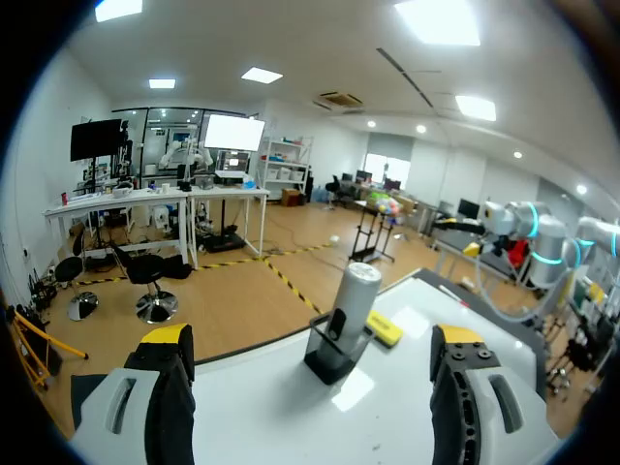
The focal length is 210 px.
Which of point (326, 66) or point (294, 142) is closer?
point (326, 66)

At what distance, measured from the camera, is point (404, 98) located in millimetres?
2633

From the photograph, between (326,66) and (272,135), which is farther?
(272,135)

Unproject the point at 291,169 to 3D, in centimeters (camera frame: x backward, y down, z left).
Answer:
(-488.6, -175.6, 58.9)

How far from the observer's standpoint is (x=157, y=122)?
3.431m

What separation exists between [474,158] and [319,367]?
16.628 feet

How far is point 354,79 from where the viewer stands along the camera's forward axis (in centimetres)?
245.5

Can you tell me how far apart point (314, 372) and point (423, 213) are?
4784mm

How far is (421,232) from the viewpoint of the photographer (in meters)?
4.439

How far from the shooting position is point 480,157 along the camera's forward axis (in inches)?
124.68

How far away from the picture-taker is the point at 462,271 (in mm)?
2775

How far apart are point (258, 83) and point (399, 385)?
446.0 cm

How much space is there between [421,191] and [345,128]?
2.697 metres

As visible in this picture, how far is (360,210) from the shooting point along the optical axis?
5601mm

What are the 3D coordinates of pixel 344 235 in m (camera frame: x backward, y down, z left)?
(-3.447, -0.061, -0.500)

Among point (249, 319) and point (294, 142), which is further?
point (294, 142)

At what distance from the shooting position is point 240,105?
14.307 ft
